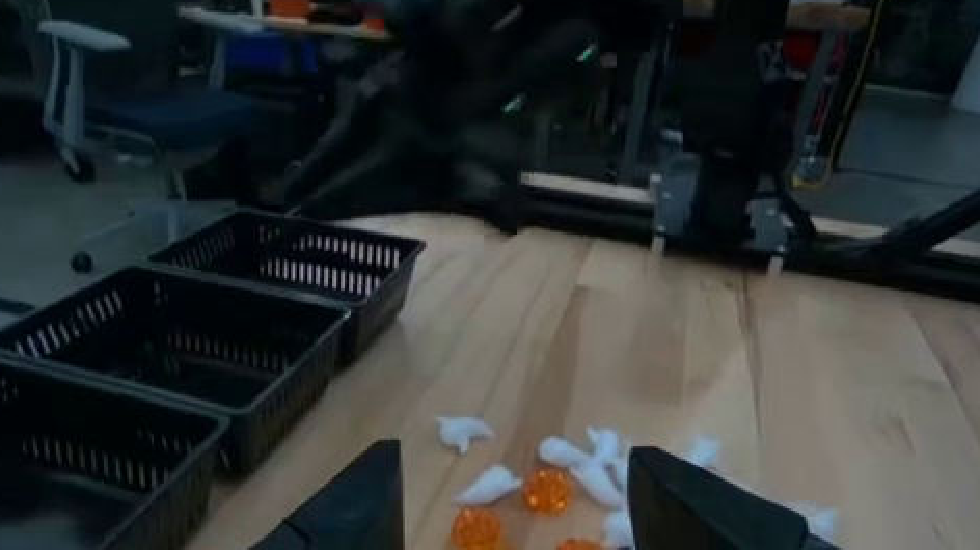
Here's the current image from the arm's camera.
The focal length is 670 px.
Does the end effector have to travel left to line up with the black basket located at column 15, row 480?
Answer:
Yes.
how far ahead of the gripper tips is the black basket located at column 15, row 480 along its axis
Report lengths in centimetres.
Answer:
18.5
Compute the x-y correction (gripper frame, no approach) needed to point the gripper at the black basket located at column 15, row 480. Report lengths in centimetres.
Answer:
23.8 to the left / 10.6 down
